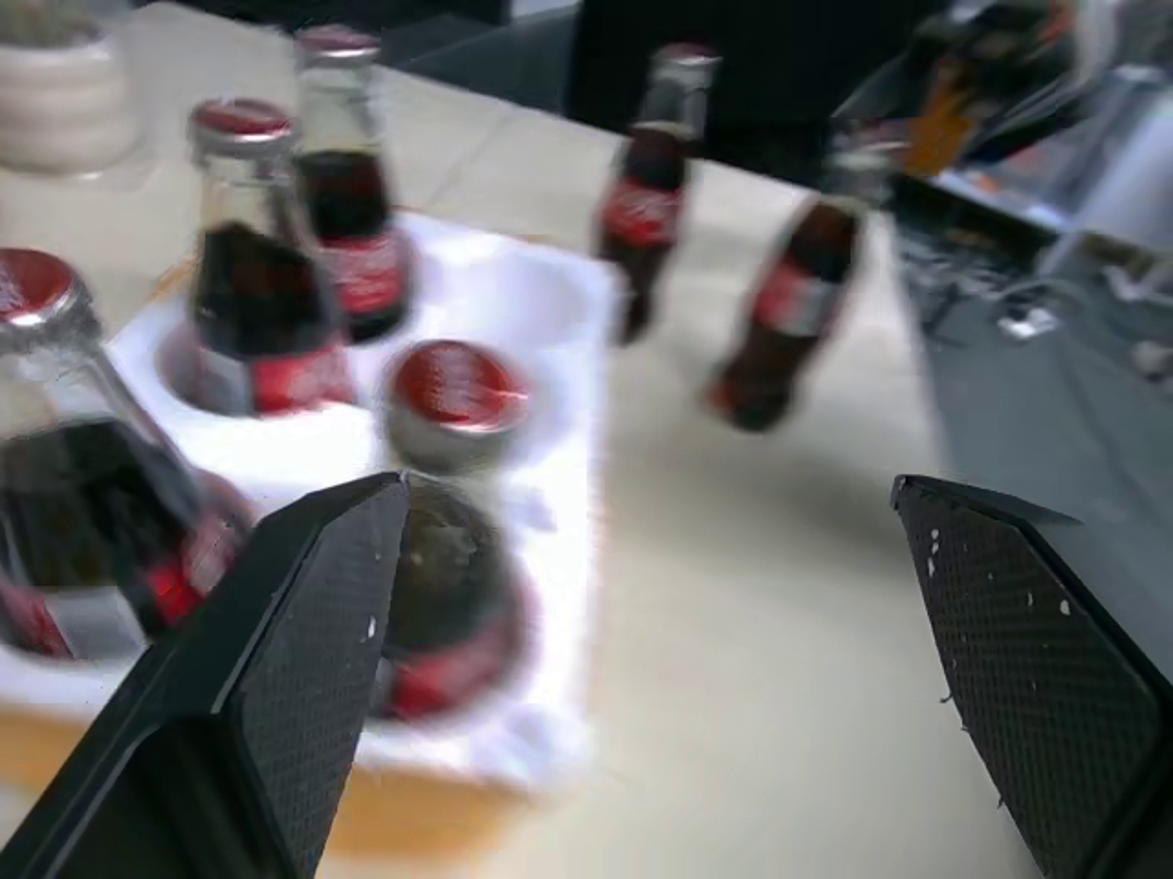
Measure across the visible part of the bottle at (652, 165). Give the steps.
Physical size ≈ 13.0 cm
Edge pixels: (625, 281), (682, 45)
Size in pixels = √((682 - 625)² + (281 - 45)²) = 243 px
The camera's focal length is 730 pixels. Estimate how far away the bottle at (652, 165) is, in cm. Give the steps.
Distance = focal length · physical size / size in pixels = 730 · 13.0 / 243 = 39.1 cm
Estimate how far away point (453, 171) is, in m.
0.601
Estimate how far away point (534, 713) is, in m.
0.187
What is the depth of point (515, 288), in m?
0.337
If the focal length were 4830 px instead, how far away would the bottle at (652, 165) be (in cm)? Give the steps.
Distance = focal length · physical size / size in pixels = 4830 · 13.0 / 243 = 258.4 cm
